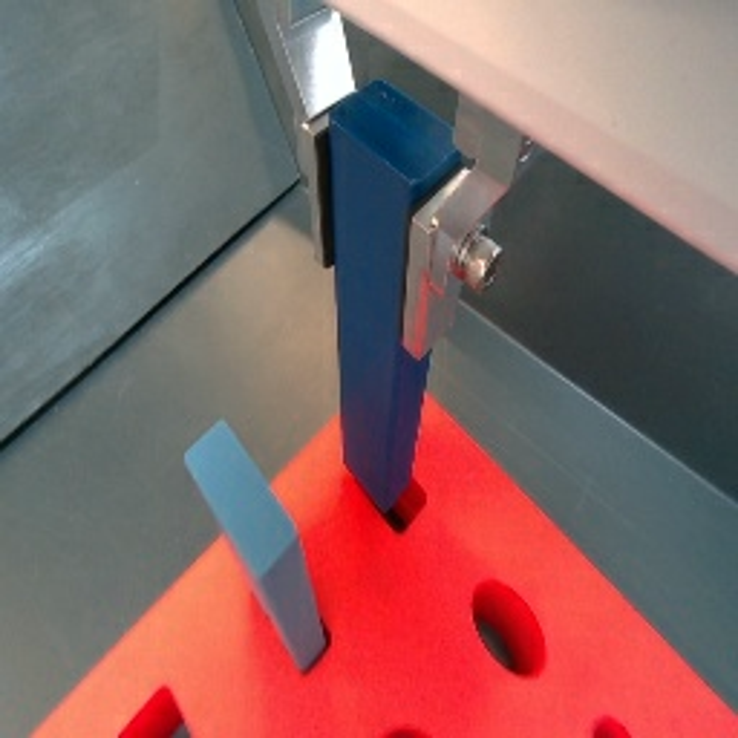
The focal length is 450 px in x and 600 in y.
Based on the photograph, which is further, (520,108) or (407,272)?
(407,272)

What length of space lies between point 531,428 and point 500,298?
7.8 cm

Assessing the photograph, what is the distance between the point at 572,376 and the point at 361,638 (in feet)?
0.71

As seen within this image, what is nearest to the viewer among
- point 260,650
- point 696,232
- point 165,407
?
point 696,232

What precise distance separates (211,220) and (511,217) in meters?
0.25

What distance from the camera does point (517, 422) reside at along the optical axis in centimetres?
31.6

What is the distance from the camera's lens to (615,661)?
0.659 feet

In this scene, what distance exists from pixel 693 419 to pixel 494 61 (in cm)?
29.2

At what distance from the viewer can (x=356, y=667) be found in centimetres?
20.1

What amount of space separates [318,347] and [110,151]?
20.2 centimetres

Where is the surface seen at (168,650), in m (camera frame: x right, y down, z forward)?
(-0.089, 0.097, 0.206)

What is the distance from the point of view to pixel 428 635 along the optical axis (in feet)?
0.68

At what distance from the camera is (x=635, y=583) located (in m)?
0.27

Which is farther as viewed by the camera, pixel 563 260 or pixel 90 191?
pixel 90 191

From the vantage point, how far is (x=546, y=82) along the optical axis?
0.07m

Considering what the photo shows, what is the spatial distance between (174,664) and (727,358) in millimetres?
323

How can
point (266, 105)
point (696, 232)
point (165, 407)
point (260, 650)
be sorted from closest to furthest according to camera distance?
point (696, 232)
point (260, 650)
point (165, 407)
point (266, 105)

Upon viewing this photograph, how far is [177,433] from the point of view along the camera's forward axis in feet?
1.03

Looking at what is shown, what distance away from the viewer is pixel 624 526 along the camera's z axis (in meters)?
0.28

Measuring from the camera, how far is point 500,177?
10.4 centimetres

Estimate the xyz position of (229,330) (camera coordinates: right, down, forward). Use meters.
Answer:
(-0.104, -0.023, 0.356)

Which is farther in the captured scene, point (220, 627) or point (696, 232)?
point (220, 627)

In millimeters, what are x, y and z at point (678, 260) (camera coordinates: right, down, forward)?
(184, -47, 258)
